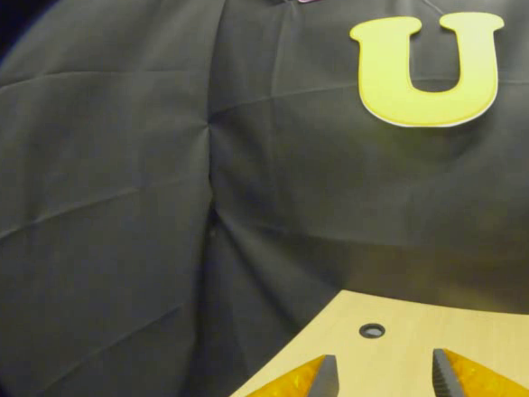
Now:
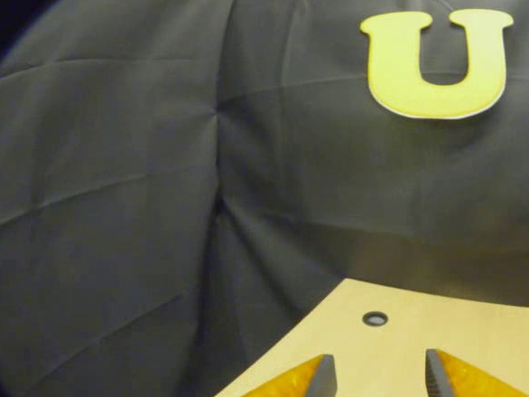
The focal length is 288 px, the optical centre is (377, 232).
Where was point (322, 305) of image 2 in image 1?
[319, 317]
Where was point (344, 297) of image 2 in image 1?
[341, 309]
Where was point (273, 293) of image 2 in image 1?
[270, 306]
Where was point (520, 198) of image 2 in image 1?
[516, 205]
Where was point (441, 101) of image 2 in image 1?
[433, 109]
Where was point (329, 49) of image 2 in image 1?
[319, 57]
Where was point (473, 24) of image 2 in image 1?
[464, 28]
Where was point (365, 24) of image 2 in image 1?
[354, 31]
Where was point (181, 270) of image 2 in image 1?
[178, 284]
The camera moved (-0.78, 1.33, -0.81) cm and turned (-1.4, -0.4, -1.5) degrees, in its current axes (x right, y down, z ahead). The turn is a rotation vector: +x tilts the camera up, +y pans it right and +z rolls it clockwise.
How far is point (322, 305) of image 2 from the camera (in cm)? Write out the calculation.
Same point in image 1: (319, 317)
Lens distortion: too large to triangulate
Estimated depth ≈ 71.3 cm
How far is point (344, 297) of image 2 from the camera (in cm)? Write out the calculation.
Same point in image 1: (341, 309)
Lens distortion: too large to triangulate
Estimated depth ≈ 75.9 cm
